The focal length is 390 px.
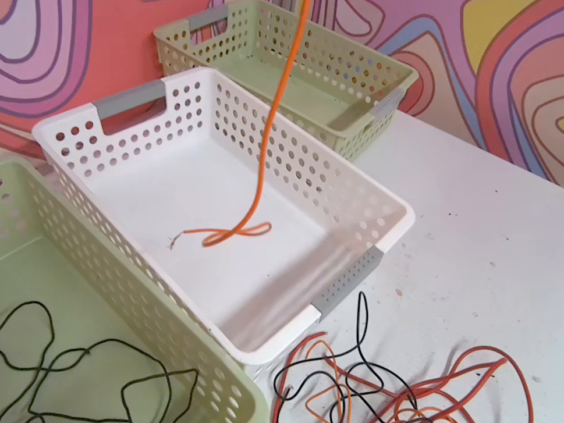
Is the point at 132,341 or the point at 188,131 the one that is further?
the point at 188,131

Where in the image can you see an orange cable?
(278, 103)

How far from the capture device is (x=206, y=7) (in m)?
0.59

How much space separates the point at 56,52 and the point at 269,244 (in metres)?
0.30

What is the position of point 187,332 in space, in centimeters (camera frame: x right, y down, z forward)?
(-6.2, 7.4, 24.6)

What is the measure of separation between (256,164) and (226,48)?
250 millimetres

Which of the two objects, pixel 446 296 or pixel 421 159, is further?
pixel 421 159

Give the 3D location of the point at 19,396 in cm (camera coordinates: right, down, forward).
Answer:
(-19.1, 12.6, 26.8)

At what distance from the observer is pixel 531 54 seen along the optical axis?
565mm

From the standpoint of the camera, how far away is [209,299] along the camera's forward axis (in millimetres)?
350

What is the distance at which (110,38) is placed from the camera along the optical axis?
1.588 ft

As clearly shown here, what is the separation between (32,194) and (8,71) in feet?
0.50

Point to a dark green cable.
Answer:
[31, 304]

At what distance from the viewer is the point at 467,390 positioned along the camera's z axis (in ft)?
1.08

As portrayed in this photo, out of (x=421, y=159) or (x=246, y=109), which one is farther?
(x=421, y=159)

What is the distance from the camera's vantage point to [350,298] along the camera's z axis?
37.9cm

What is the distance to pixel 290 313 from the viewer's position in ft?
1.16

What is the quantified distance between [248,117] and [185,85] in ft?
0.27

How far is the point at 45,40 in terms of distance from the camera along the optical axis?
422mm
